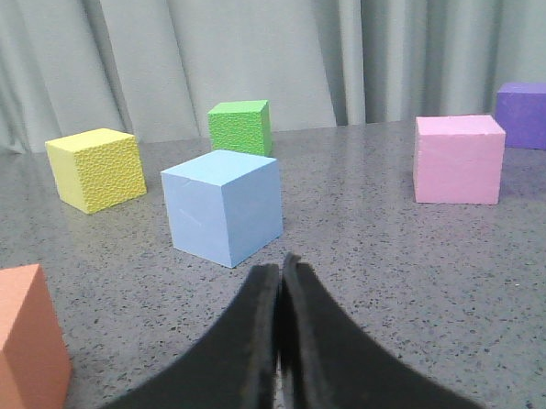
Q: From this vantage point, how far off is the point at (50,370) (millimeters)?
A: approx. 201 mm
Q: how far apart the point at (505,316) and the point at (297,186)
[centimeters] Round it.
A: approx. 23 cm
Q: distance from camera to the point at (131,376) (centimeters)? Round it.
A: approx. 22 cm
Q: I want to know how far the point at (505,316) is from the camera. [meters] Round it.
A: approx. 0.24 m
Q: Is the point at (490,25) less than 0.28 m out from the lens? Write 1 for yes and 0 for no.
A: 0
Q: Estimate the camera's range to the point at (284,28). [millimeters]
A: approx. 587 mm
